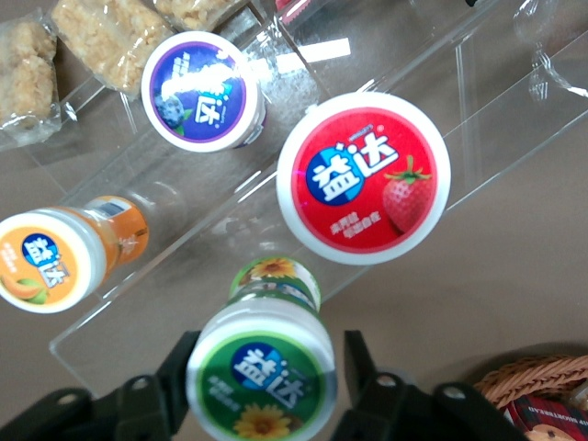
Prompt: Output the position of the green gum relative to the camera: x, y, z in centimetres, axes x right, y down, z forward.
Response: (-1.2, 5.2, 12.1)

